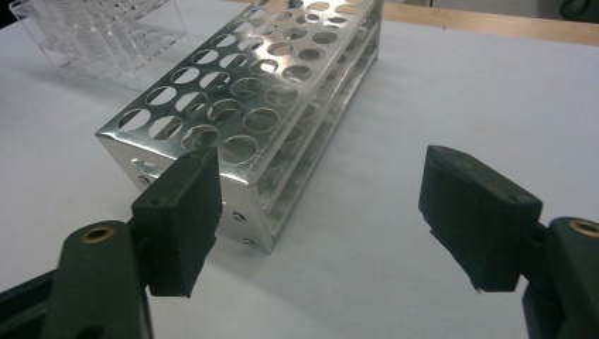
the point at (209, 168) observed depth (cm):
9.0
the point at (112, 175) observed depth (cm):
25.0
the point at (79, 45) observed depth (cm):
31.3
